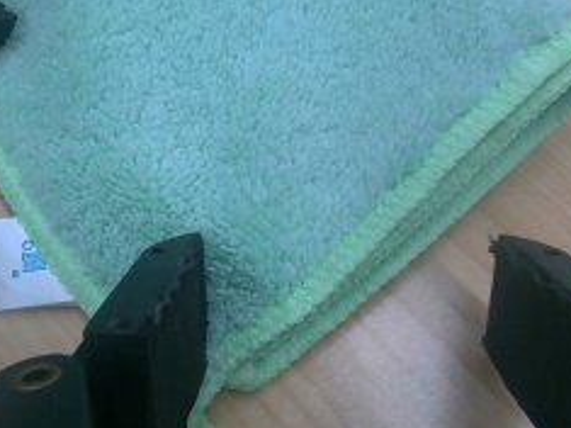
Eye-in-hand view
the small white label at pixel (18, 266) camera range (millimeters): 102
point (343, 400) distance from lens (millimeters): 103
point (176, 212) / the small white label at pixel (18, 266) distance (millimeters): 33
